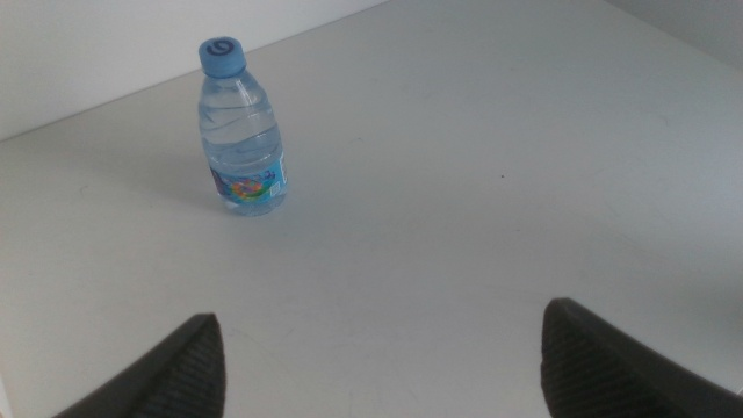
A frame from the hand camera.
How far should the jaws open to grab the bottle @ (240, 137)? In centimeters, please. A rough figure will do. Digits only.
6
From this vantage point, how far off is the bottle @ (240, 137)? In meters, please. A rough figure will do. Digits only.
0.41
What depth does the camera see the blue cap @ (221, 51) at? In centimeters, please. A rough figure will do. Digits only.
38
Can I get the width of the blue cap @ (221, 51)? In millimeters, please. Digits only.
31
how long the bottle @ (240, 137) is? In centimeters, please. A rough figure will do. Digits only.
16
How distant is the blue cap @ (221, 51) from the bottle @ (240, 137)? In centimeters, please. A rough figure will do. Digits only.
7
